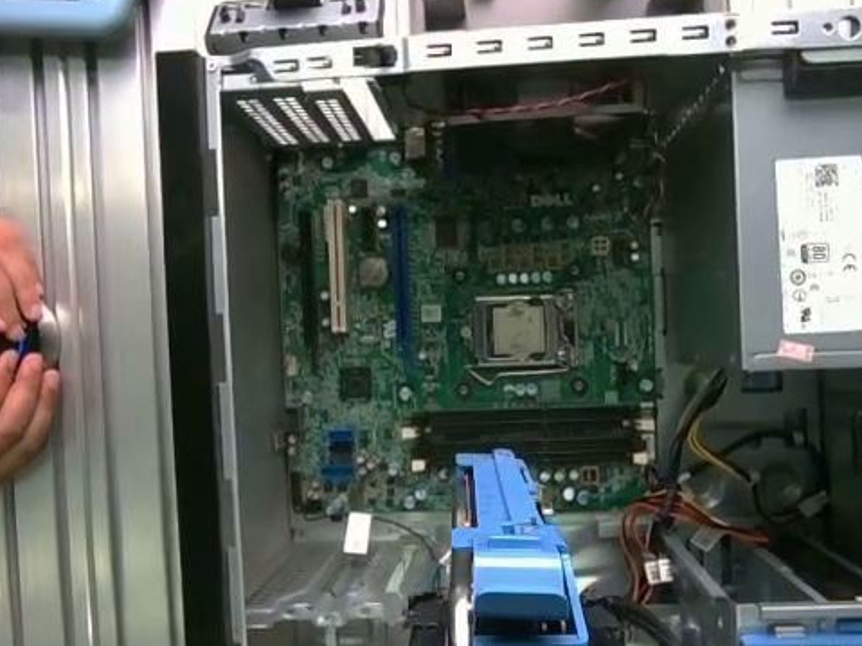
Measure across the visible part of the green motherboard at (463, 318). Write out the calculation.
Actual span ~ 24.6 cm
Opposite edges: (284, 322), (655, 314)
Span in pixels = sqrt((655 - 284)**2 + (322 - 314)**2) = 371 px
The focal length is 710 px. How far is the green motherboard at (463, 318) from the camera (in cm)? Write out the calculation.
Distance from the camera = focal length * actual span / span in pixels = 710 * 24.6 / 371 = 47.1 cm
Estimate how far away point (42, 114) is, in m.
0.508
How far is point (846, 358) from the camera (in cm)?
31.6
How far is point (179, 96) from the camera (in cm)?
32.2
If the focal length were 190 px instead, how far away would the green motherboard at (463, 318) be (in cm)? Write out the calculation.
Distance from the camera = focal length * actual span / span in pixels = 190 * 24.6 / 371 = 12.6 cm
